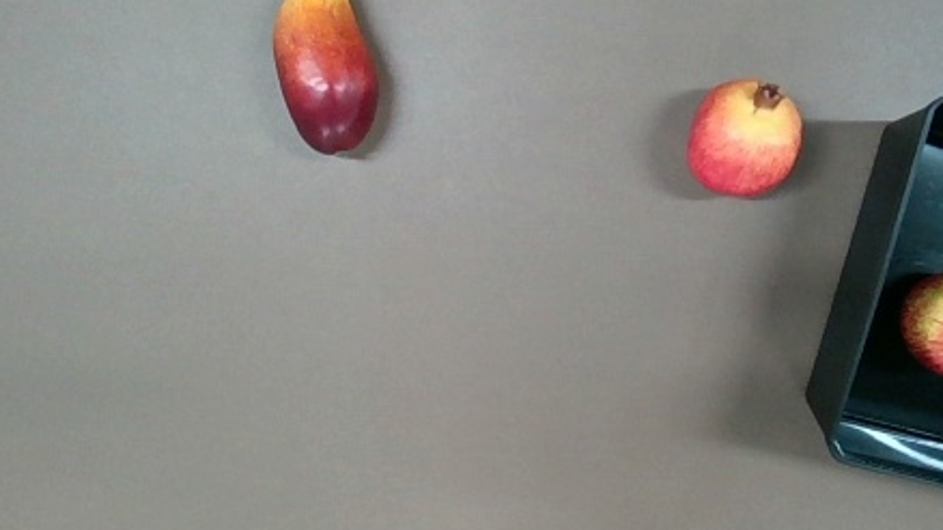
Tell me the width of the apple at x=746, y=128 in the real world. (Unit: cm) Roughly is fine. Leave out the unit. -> 7
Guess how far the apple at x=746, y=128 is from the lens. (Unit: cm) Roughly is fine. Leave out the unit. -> 54
